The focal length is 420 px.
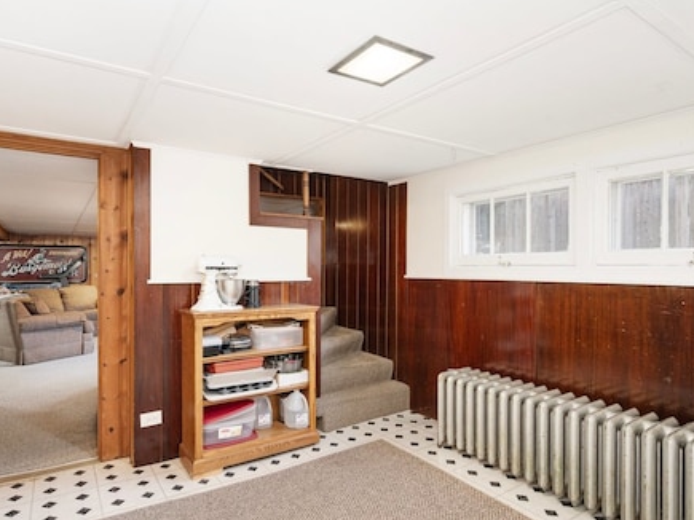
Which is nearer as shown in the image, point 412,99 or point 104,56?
point 104,56

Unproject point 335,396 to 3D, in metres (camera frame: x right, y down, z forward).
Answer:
(-0.12, 1.18, 3.60)

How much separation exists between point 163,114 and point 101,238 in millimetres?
1051

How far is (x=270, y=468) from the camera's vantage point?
8.97 ft

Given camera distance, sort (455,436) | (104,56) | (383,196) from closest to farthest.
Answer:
(104,56) < (455,436) < (383,196)

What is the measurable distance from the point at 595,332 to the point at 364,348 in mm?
2241

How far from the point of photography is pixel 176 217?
2.83 m

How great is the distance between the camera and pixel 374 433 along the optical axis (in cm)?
342

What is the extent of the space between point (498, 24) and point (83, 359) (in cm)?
663

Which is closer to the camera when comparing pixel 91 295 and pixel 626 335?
pixel 626 335

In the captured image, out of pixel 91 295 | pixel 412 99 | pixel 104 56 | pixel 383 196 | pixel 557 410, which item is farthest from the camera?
pixel 91 295

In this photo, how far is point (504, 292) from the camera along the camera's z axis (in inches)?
128

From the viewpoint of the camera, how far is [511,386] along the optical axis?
291 centimetres

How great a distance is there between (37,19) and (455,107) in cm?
184

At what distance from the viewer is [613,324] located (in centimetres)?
270

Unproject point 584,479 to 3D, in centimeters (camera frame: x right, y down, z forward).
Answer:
(128, 120, 242)

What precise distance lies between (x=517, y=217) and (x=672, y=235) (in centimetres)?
93

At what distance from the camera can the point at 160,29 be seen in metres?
1.42

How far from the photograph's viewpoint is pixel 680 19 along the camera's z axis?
1560 mm

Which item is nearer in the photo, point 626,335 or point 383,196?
point 626,335

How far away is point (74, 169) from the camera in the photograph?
128 inches

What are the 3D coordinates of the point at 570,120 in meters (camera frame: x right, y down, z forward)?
(1.24, -0.78, 2.55)

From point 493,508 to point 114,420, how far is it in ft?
8.07
